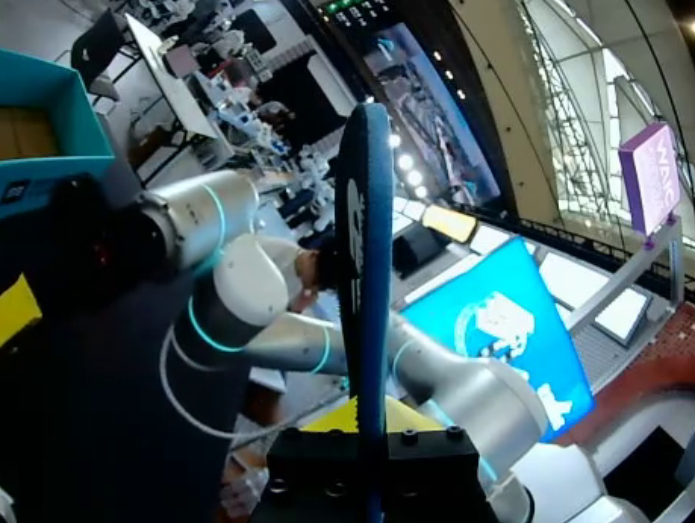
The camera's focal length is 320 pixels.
[INFO] the spot at pixel (530, 185) vs the spot at pixel (238, 65) nearer: spot at pixel (238, 65)
[INFO] the spot at pixel (650, 203) camera depth (feet): 4.2
[INFO] distance from camera to the spot at pixel (467, 99) (feet): 18.6
[INFO] camera proximity the spot at pixel (380, 17) vs the spot at pixel (236, 64): spot at pixel (236, 64)
[INFO] distance from the spot at pixel (461, 214) to the spot at pixel (238, 65) (feet): 16.1
[INFO] distance the spot at pixel (530, 185) to the spot at pixel (467, 99) (feet): 7.2
[INFO] the spot at pixel (461, 214) depth (from camera) (feet): 18.6
